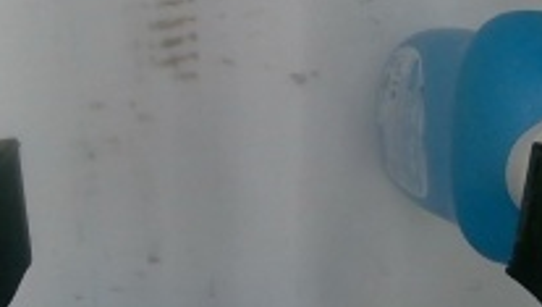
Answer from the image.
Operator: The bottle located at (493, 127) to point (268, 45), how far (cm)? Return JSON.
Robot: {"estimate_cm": 18.5}
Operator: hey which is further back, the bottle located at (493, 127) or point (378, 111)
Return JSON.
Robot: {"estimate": "point (378, 111)"}
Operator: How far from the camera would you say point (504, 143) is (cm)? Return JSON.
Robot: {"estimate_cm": 17.4}
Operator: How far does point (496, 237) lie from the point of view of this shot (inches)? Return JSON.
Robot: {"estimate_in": 7.2}
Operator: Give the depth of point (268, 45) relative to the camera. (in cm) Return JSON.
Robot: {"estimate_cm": 34.0}
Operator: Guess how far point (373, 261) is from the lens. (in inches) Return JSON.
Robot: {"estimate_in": 14.1}
